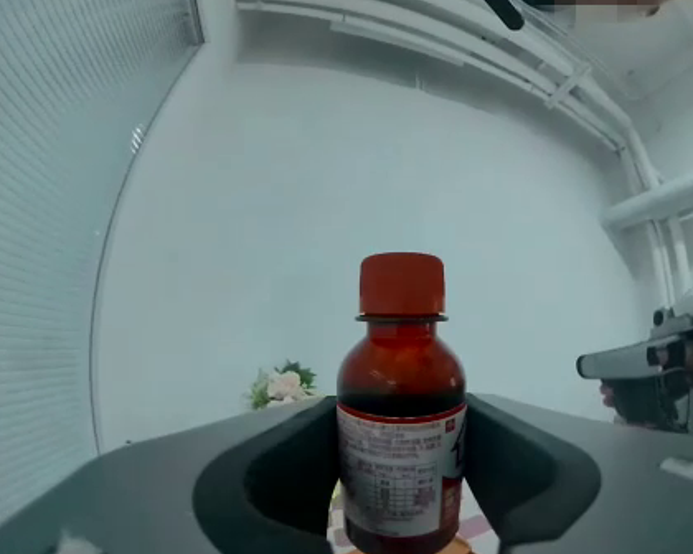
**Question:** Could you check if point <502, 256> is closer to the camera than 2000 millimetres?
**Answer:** Yep

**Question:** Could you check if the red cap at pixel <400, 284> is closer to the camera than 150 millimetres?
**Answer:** Yep

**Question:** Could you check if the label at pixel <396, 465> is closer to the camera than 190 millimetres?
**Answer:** Yep

